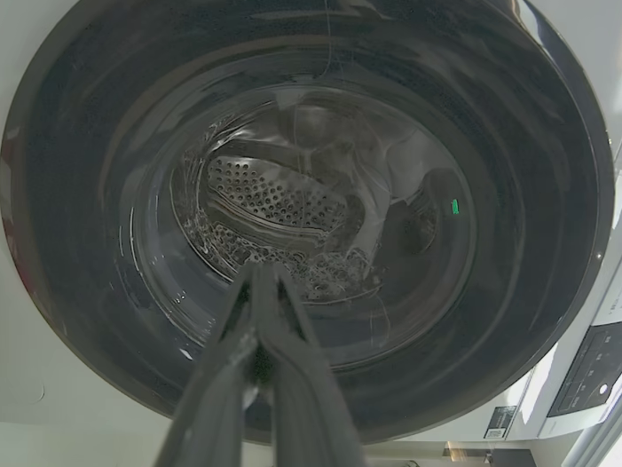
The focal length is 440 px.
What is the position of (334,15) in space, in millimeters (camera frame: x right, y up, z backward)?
(14, 139, -288)

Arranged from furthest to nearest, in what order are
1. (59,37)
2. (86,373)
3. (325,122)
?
(86,373)
(325,122)
(59,37)

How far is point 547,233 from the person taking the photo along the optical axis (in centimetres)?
35.1

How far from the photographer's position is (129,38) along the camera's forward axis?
0.286 m

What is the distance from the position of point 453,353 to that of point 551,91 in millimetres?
246

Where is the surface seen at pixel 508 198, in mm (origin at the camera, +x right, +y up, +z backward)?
(149, 26, -351)

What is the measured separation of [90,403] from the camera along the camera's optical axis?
525mm

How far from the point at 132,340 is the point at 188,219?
0.473ft

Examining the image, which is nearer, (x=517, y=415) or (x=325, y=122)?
(x=325, y=122)

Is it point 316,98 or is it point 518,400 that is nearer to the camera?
point 316,98

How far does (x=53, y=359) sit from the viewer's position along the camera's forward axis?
0.480 meters

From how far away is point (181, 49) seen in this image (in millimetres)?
300

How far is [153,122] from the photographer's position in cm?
33.9

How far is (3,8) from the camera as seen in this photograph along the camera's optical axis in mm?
288

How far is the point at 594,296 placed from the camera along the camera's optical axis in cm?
45.1

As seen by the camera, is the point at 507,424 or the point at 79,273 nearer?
the point at 79,273

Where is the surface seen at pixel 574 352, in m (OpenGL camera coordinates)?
(0.284, -0.130, -0.495)

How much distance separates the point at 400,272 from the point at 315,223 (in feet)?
0.306

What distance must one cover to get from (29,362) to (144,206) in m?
0.285

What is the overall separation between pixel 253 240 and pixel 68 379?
0.308 metres

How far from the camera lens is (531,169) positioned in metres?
0.334

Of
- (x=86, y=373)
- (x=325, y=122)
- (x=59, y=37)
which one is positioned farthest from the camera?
(x=86, y=373)

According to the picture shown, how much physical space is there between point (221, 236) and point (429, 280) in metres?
0.205
